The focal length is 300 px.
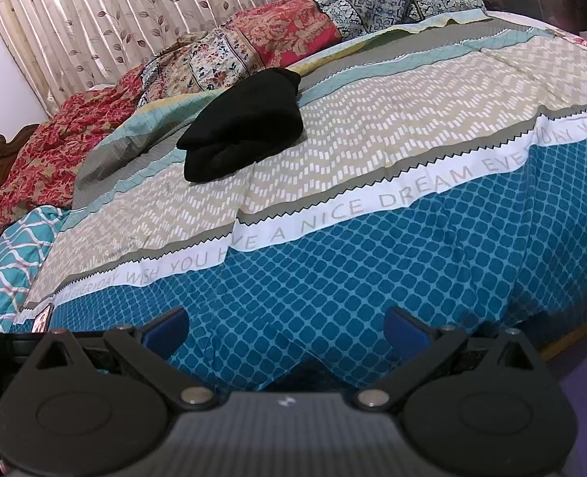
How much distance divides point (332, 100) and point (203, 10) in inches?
44.63

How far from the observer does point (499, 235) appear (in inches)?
7.29

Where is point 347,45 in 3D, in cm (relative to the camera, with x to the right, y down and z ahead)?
(13.6, -48.0, 62.7)

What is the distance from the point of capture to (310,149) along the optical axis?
0.392 meters

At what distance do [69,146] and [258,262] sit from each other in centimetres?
104.9

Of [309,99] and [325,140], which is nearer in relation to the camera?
[325,140]

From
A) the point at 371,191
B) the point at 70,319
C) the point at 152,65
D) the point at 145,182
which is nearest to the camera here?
the point at 371,191

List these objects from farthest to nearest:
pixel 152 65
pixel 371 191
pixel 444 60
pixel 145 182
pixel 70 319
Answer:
pixel 152 65 > pixel 145 182 > pixel 444 60 > pixel 70 319 > pixel 371 191

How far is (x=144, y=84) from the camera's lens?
2.983 ft

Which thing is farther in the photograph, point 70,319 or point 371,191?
point 70,319

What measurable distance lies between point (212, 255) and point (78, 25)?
1.617 meters

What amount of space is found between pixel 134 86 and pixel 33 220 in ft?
2.033

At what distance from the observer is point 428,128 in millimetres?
304

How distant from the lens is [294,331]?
0.204 m

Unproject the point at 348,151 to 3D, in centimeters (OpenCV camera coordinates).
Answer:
(6.6, -10.5, 34.8)

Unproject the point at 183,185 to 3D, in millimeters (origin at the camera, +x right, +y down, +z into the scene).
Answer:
(-190, -92, 490)

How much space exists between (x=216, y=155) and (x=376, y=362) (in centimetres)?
37.2

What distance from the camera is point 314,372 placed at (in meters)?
0.193

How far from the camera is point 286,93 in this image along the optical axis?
1.403 ft

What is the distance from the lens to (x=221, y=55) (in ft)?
2.284

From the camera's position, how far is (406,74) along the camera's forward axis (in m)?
0.442

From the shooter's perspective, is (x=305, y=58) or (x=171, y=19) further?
(x=171, y=19)

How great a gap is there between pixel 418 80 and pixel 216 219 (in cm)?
38.0
